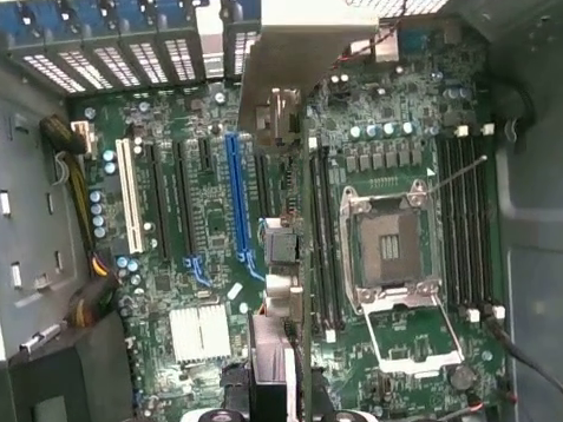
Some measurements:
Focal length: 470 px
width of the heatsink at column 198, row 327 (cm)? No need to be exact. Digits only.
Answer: 4
